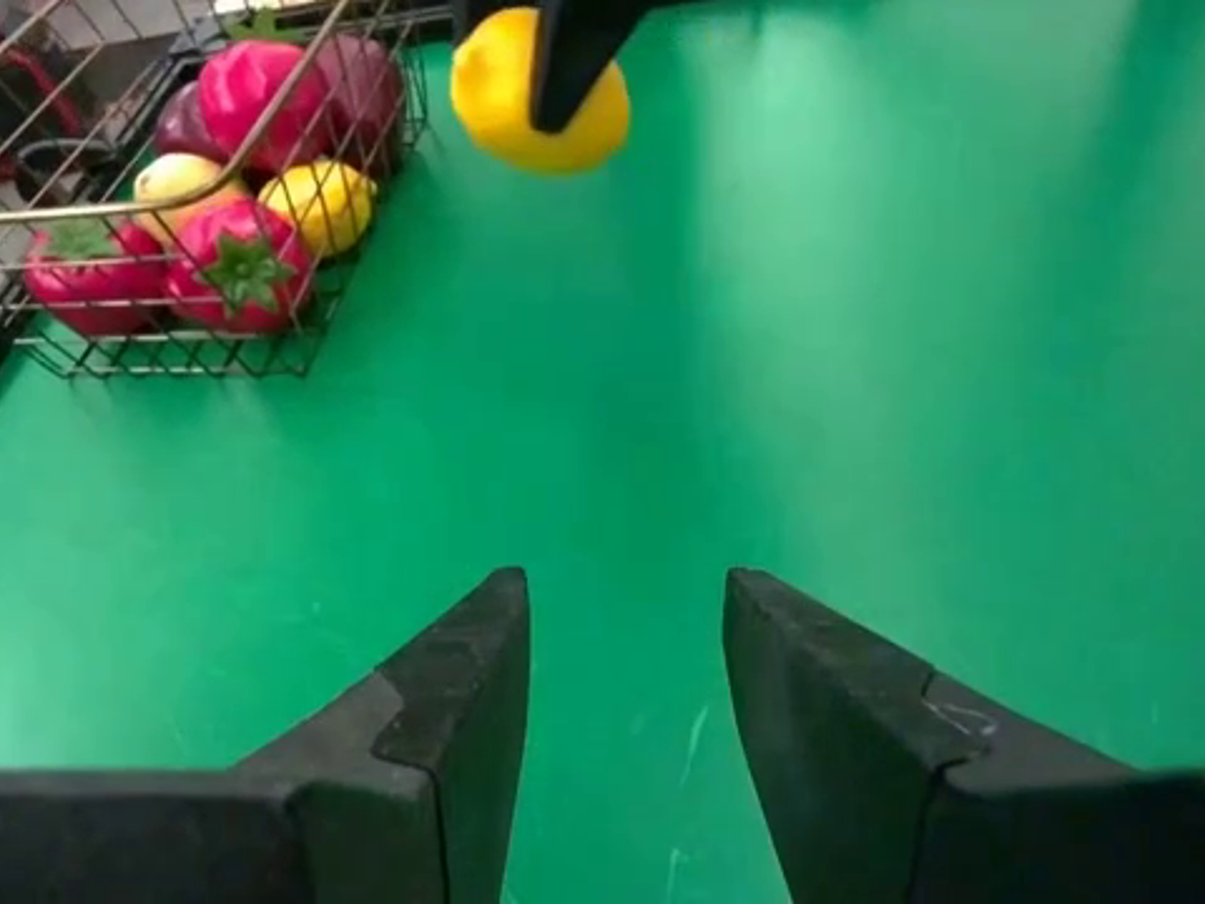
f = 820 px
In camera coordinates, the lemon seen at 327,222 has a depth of forty-three centimetres.
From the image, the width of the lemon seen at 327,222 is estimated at five centimetres.
